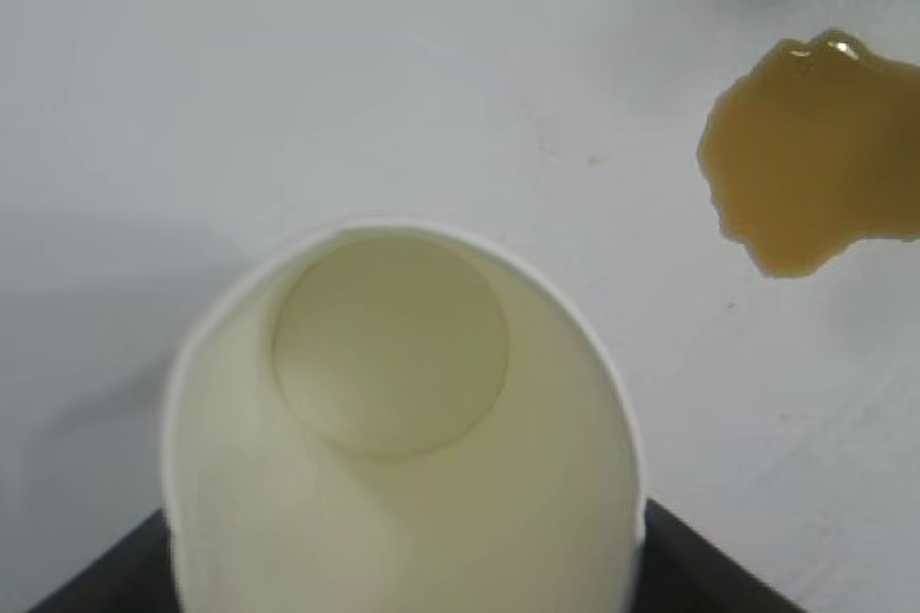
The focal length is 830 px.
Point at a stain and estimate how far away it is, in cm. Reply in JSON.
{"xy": [816, 153], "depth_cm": 25.5}
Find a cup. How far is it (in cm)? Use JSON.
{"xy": [398, 514], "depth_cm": 16.9}
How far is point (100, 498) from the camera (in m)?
0.276
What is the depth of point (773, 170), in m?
0.256
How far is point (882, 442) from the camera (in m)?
0.268
